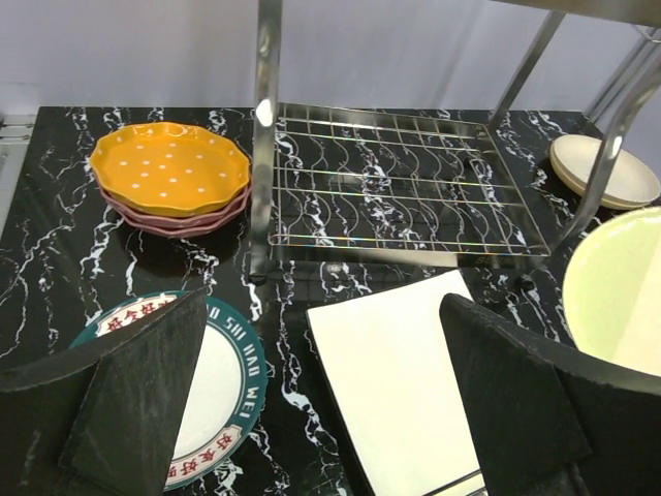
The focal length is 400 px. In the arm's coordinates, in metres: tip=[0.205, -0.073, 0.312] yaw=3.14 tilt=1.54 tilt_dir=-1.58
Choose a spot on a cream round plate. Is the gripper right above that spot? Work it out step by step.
Cream round plate: pixel (611, 286)
Spot straight below the gripper: (276, 468)
Offset right in the picture ≈ 0.310 m
Offset up in the picture ≈ 0.145 m
Picture right, in the arm's axes = (cos(yaw), sin(yaw)) = (cos(3.14), sin(3.14)) = (-1.000, 0.002)
Picture up, in the arm's axes = (-sin(yaw), cos(yaw)) = (-0.002, -1.000)
Move = offset right × picture right + offset up × picture up = 0.310 × (-1.000, 0.002) + 0.145 × (-0.002, -1.000) = (-0.310, -0.144) m
Target = tip + move = (0.205, -0.073) + (-0.310, -0.144) = (-0.105, -0.217) m
Distance to move = √((-0.310)² + (-0.144)²) = 0.342 m
Lined up (within 0.02 m)? 0.342 ≥ 0.02, so no
